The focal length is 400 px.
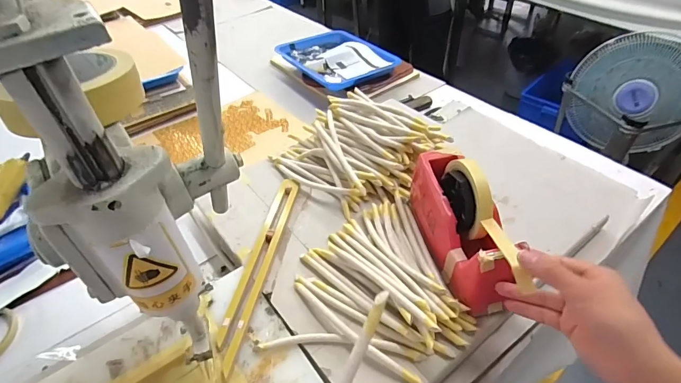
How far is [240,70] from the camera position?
3.374 feet

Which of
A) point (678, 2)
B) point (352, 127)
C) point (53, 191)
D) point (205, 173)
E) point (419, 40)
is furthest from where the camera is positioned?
point (419, 40)

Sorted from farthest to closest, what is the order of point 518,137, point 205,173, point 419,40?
point 419,40 > point 518,137 > point 205,173

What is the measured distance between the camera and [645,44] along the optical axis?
1.266 meters

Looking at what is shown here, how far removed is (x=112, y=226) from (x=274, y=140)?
0.577 m

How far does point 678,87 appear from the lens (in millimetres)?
1258

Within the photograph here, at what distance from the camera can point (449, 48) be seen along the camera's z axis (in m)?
1.993

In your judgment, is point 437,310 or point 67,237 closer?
point 67,237

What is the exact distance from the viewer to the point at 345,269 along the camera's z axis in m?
0.504

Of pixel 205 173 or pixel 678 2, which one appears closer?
pixel 205 173

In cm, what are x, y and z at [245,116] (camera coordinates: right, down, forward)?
(-21.2, -16.8, 88.7)

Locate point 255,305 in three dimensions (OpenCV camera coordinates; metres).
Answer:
(-0.104, 0.140, 0.485)

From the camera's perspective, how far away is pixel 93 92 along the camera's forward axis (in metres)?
0.296

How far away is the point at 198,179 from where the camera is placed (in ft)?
1.128

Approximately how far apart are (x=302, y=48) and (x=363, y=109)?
1.390ft

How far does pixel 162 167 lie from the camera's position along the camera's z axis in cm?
27.6

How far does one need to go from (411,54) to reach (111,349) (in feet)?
5.971

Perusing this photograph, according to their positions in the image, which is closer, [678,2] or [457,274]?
[457,274]

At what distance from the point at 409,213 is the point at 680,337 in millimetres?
1311

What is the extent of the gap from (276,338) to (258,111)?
1.891ft

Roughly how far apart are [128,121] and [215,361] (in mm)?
597

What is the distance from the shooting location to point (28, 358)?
50.1cm

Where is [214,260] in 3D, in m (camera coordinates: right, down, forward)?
(-0.194, 0.107, 0.611)
